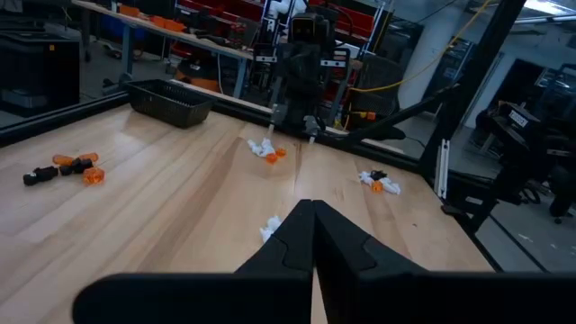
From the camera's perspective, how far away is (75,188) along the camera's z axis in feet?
1.139

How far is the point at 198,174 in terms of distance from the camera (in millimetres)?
458

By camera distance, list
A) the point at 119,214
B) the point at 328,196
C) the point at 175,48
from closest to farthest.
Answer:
the point at 119,214 → the point at 328,196 → the point at 175,48

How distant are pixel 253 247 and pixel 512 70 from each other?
17.693ft

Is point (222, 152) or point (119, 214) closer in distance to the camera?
point (119, 214)

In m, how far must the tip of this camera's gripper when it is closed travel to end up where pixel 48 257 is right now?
0.277

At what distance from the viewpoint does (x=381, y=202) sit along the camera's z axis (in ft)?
1.812

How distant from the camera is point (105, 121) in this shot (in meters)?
0.522

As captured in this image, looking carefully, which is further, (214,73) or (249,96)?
(249,96)

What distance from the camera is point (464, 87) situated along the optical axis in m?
0.684

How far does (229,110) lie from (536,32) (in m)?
5.254

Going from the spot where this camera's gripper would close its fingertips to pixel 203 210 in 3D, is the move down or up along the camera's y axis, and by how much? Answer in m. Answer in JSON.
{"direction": "down", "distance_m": 0.040}

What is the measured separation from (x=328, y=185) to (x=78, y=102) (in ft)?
8.887

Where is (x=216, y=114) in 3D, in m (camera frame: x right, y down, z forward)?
(-0.183, -0.125, 0.725)

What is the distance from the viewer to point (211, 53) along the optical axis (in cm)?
311.6

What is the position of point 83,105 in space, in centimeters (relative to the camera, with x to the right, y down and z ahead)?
(-37.3, -10.6, 52.0)

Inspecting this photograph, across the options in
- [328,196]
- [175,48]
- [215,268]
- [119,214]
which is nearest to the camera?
[215,268]

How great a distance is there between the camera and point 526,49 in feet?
13.752

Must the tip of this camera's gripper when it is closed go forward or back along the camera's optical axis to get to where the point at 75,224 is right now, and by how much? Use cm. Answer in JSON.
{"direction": "forward", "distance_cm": 19.0}

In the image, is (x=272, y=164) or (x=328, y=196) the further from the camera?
(x=272, y=164)

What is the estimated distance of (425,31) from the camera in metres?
4.168

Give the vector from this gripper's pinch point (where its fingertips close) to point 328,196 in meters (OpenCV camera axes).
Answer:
(0.058, 0.037, 0.405)

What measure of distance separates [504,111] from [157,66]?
3.815 metres

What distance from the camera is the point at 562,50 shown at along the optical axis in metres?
4.001

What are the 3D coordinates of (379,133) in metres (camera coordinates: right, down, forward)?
(0.233, -0.081, 0.761)

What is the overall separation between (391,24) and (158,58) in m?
3.290

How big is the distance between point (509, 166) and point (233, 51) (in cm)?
261.7
